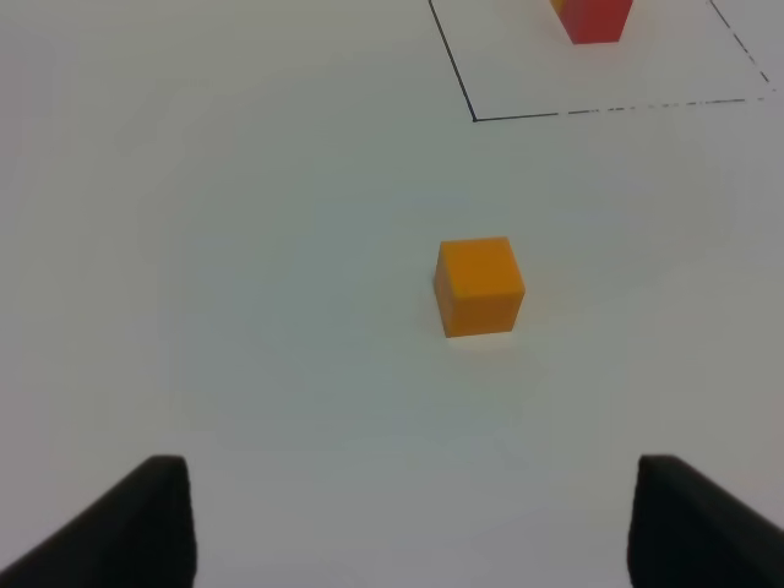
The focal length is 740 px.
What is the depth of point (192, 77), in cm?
55.2
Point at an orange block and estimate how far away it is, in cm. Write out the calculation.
Location: (480, 288)
Edge pixels: (475, 241), (484, 333)
Size in the image = sqrt((484 - 475)**2 + (333 - 241)**2) = 92 px
Real size ~ 5.3 cm
Depth = focal length * real size / size in the image = 740 * 5.3 / 92 = 42.6 cm
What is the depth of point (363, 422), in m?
0.383
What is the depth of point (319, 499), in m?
0.355
